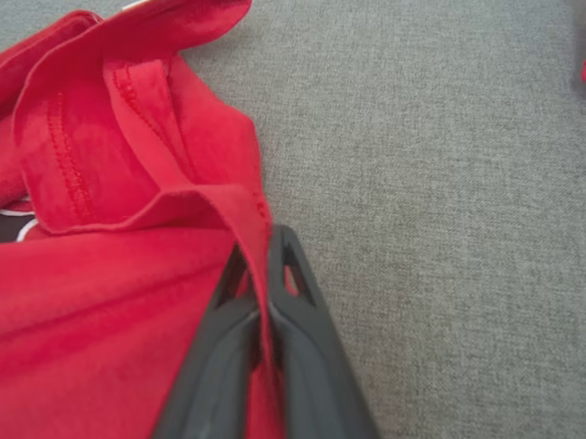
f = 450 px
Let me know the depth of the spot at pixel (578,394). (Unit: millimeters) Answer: 121 millimeters
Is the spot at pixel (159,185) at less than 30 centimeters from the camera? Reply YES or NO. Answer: YES
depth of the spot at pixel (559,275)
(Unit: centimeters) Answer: 13.6 centimeters
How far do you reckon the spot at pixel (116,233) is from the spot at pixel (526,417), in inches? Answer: 4.8 inches
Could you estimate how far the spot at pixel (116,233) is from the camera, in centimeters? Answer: 12.9 centimeters
